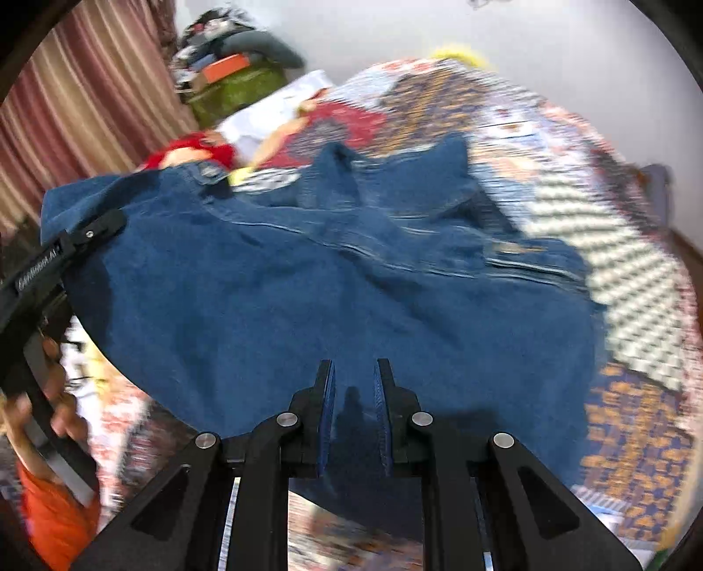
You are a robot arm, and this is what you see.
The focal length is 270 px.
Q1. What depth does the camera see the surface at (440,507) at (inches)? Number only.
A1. 1.7

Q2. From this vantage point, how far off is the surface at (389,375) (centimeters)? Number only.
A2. 10.1

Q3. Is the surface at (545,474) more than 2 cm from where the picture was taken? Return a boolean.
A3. true

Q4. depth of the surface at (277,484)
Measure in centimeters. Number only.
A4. 5.1

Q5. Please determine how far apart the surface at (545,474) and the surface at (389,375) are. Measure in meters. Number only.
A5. 0.068

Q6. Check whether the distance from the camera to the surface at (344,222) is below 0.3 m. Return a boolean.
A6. true

